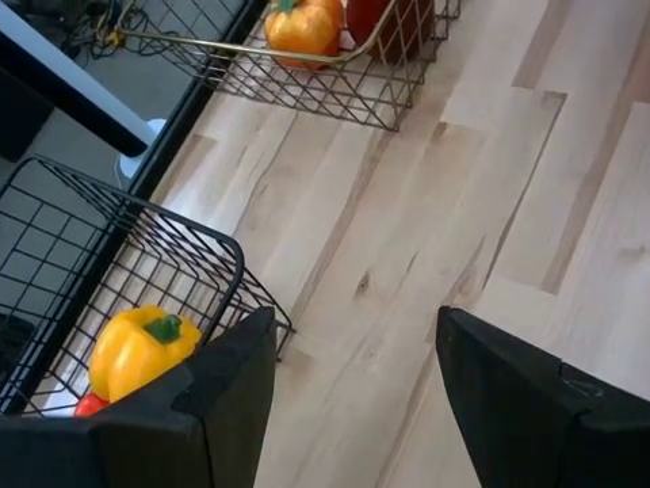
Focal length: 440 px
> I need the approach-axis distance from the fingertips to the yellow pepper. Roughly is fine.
19 centimetres
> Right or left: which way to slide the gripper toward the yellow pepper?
left
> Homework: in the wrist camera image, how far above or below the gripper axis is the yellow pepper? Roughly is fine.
down: 12 centimetres
